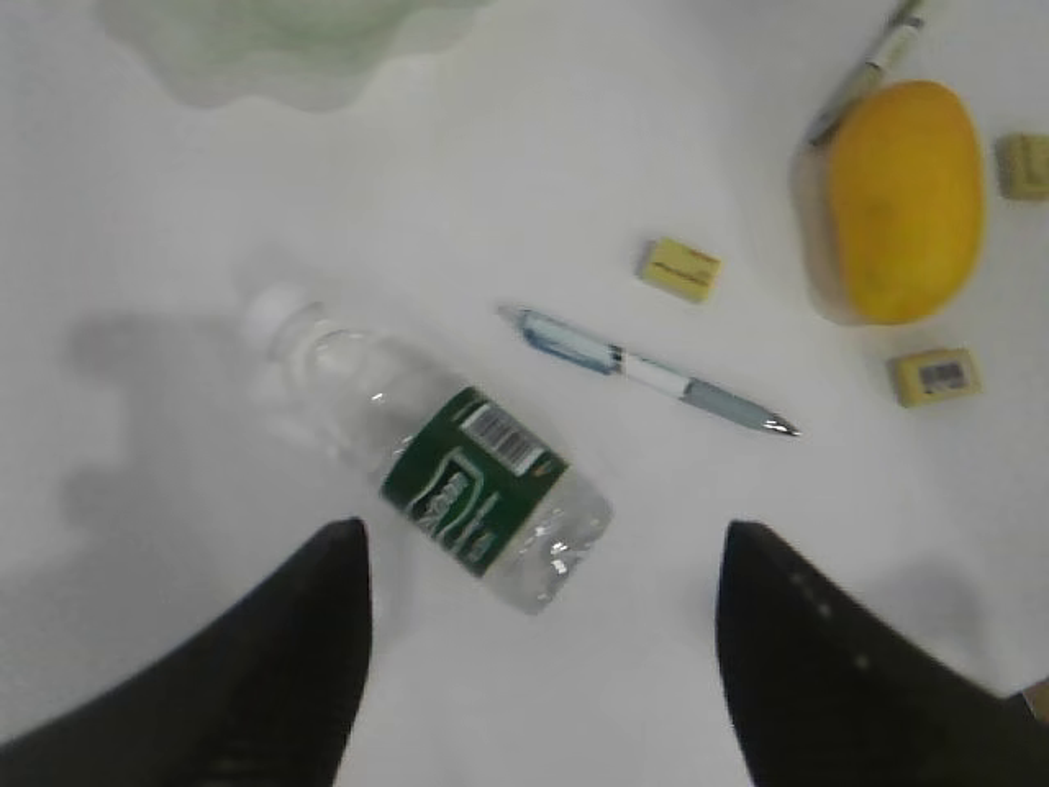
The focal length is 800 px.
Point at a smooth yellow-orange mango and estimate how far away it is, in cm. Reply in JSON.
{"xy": [905, 154], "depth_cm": 35.3}
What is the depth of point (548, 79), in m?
0.41
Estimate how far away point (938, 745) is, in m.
0.07
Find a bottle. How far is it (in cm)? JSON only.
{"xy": [443, 451], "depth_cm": 30.9}
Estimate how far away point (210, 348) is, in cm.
37.5
